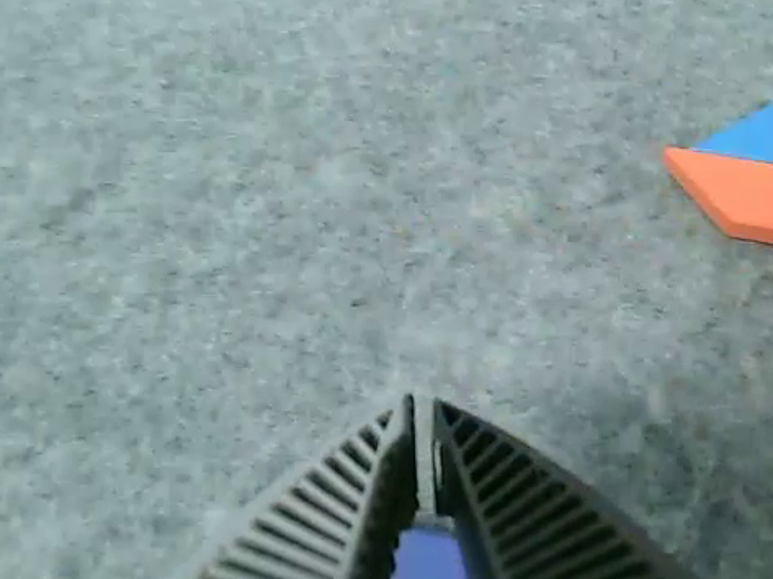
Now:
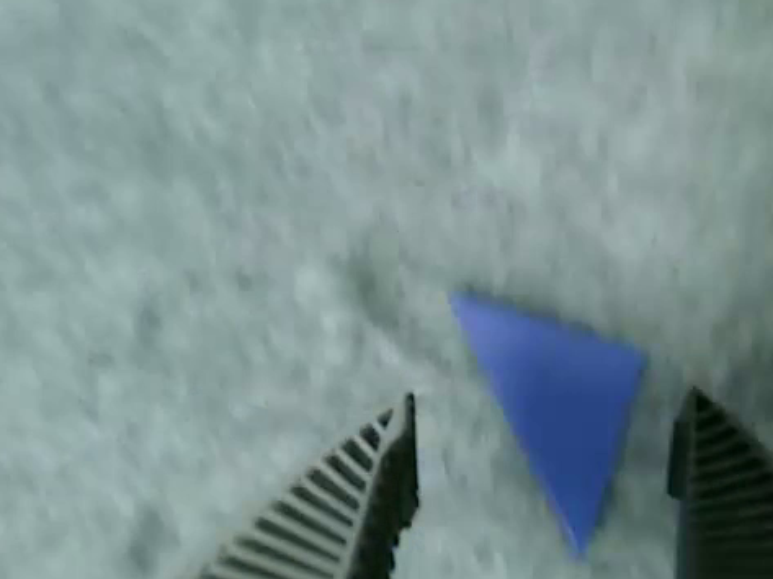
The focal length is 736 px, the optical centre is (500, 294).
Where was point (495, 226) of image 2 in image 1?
hidden
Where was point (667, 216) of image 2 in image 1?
[529, 414]
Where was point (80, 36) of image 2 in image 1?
[17, 309]
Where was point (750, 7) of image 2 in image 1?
[580, 239]
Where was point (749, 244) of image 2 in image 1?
[601, 431]
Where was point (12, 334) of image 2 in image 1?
out of view
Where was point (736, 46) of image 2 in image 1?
[572, 270]
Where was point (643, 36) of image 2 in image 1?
[497, 268]
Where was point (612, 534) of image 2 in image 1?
out of view
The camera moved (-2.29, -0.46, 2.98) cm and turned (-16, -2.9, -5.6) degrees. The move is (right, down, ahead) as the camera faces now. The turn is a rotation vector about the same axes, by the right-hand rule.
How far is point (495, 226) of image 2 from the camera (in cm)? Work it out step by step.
Same point in image 1: hidden, so can't triangulate
Estimated depth ~ 18.8 cm
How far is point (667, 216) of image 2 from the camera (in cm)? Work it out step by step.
Same point in image 1: (529, 414)
Lens distortion: small
With the camera's turn undone = (529, 414) rotated by (16, 2.9, 5.6) degrees = (565, 211)
Disparity in x = 565 - 667 = -102 px
Pixels from centre = 565 - 500 = 65 px
Depth = (focal length * move right - pixels from centre * move ahead) / disparity = (736 * (-2.29) - 65 * 2.98) / (-102) = (-1685.44 - 193.7) / (-102) = -1879.14 / (-102) = 18.4 cm
